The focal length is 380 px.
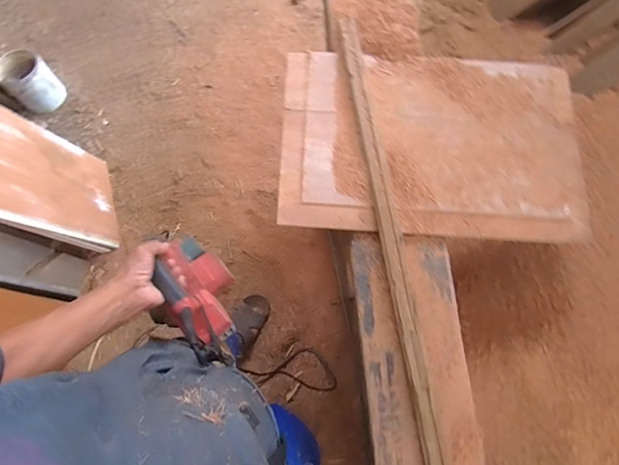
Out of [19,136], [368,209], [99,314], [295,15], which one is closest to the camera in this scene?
[99,314]

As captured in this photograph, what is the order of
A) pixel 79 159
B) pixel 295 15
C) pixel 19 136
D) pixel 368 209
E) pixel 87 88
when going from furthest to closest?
pixel 295 15 → pixel 87 88 → pixel 79 159 → pixel 19 136 → pixel 368 209

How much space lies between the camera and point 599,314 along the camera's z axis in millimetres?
796

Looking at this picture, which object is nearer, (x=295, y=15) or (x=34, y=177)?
(x=34, y=177)

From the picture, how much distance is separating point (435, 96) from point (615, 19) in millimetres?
733

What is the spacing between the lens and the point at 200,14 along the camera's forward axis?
176.7 centimetres

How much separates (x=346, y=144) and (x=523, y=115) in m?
0.35

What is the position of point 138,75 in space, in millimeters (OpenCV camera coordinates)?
(-752, -688, 1659)

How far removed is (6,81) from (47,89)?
0.436ft

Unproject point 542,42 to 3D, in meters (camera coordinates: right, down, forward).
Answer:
(0.807, -0.660, 1.369)

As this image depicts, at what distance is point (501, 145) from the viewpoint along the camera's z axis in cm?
75.3

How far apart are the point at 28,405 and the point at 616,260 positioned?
1.03 meters

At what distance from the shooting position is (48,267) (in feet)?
3.94

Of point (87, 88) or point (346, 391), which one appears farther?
point (87, 88)

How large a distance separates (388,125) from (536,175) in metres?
0.29

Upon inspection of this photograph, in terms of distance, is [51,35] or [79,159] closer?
[79,159]

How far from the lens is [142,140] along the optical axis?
154.8cm

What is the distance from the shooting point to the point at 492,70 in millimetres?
800

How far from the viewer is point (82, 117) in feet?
5.13

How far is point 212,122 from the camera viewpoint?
1.58 meters

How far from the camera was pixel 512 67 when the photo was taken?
2.669ft

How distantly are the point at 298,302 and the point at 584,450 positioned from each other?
83.9 centimetres

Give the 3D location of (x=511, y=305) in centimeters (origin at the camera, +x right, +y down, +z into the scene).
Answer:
(46.2, 16.8, 90.2)
